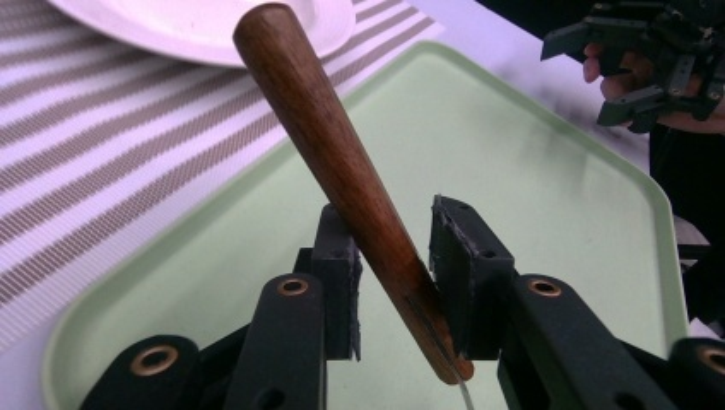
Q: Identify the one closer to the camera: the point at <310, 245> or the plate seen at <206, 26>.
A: The point at <310, 245>.
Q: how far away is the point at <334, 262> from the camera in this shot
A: Around 7.4 cm.
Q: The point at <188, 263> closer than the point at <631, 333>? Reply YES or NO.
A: YES.
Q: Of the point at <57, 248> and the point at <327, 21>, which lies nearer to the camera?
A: The point at <57, 248>.
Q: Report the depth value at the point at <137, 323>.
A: Around 14.3 cm.
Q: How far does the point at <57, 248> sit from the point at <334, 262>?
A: Around 14.4 cm.
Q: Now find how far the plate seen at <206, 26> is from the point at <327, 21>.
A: Around 8.7 cm.
